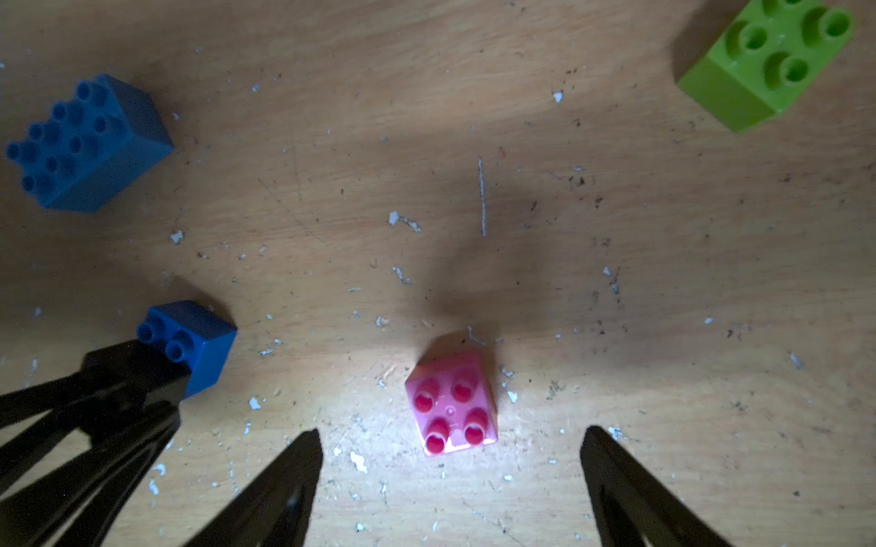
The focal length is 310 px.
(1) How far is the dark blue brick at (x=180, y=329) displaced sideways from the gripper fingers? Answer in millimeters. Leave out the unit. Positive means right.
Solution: -121
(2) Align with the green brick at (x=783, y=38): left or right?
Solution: right
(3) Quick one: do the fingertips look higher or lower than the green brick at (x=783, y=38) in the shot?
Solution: lower
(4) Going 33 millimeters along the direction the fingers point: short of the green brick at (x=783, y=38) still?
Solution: yes
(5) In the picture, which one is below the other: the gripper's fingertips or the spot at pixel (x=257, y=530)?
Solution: the spot at pixel (x=257, y=530)
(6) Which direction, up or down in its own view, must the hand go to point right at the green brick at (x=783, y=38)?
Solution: up
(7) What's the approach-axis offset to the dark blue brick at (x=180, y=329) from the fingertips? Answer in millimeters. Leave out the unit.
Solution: 51
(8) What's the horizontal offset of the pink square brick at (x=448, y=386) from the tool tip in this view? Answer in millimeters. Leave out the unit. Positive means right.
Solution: 2
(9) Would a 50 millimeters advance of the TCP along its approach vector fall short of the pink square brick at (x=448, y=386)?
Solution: no
